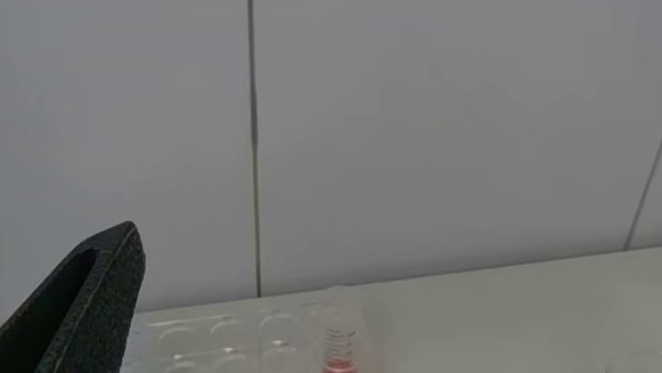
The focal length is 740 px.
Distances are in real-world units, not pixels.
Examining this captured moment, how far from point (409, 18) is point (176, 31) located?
0.174 meters

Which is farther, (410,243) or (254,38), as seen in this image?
(410,243)

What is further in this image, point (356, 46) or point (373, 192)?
point (373, 192)

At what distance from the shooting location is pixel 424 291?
71.4 centimetres

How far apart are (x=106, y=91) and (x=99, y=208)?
0.099 m

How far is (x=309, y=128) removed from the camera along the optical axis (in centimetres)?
60.0

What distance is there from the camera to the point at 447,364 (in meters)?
0.628

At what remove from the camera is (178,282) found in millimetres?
647

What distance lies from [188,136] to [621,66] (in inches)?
14.80

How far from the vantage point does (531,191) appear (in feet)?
2.278

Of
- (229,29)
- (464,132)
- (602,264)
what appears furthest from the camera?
(602,264)

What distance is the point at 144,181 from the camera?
1.932 feet

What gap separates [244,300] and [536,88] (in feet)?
1.045

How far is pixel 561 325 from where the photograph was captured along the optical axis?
67.6 cm

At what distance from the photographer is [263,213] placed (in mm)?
631

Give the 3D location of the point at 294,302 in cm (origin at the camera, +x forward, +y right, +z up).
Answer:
(65.7, -3.2, -10.5)

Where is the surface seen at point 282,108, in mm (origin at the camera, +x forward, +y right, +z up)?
(586, -37, 59)

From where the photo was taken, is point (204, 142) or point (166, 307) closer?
point (204, 142)

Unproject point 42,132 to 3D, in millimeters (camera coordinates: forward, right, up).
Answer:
(551, -208, 37)

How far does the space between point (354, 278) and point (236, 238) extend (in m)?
0.126

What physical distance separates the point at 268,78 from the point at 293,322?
20.4cm

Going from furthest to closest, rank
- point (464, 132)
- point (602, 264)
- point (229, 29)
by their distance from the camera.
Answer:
1. point (602, 264)
2. point (464, 132)
3. point (229, 29)

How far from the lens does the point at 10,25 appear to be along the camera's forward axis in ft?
1.672
